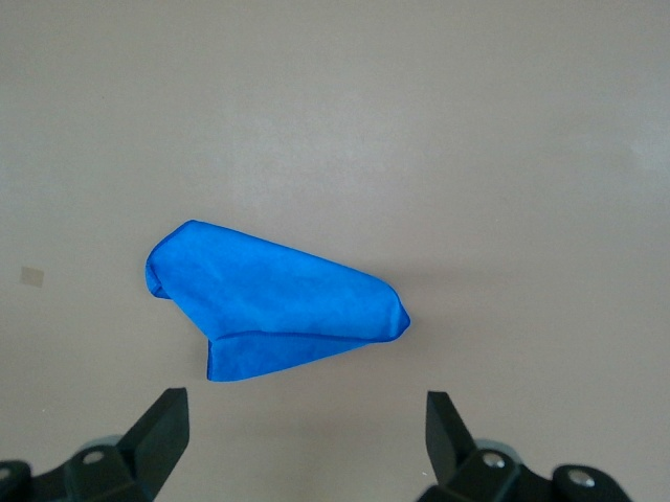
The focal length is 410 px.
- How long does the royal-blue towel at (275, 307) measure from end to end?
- It's 11.8 inches long.
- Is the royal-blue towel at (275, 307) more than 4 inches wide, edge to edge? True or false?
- true
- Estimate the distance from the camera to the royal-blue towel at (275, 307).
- Close to 22.0 inches.
